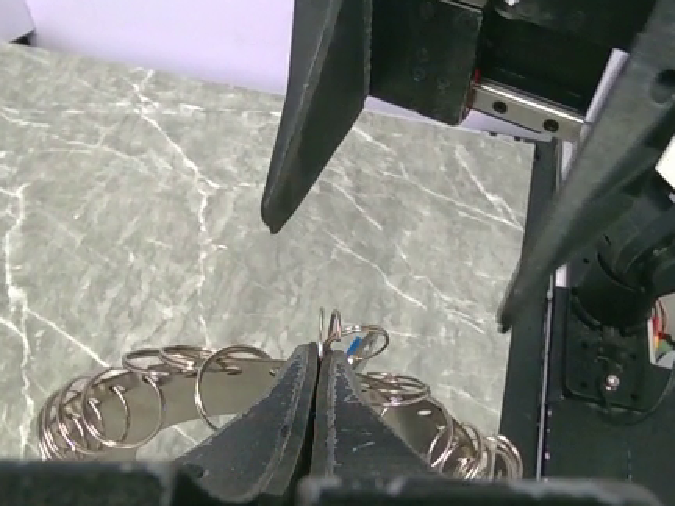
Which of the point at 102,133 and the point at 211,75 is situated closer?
the point at 102,133

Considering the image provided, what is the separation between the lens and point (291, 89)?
19.6 centimetres

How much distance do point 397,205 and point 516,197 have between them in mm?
129

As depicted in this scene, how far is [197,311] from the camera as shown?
1.757ft

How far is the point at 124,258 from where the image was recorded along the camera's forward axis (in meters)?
0.576

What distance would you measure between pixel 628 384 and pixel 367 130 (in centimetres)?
39.8

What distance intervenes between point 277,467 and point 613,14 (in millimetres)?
164

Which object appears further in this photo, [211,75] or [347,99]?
[211,75]

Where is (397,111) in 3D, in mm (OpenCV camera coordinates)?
(72, -168, 742)

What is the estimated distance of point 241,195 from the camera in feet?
2.097

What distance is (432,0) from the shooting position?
204mm

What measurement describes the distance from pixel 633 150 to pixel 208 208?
0.509m

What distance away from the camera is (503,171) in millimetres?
680

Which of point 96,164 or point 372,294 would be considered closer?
point 372,294

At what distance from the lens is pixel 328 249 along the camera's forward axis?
1.942 feet

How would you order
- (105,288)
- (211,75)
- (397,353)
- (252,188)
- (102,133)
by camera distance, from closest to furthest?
(397,353) → (105,288) → (252,188) → (102,133) → (211,75)

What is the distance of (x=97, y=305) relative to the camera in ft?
1.764

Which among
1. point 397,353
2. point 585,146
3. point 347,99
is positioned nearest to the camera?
point 585,146

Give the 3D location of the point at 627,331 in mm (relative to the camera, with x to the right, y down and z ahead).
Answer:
(248, 68, 514)

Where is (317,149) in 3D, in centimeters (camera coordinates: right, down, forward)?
(-0.7, -3.5, 21.1)

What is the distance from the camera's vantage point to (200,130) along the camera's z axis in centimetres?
71.4

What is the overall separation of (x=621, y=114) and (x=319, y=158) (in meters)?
0.097

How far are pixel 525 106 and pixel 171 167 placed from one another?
509 millimetres
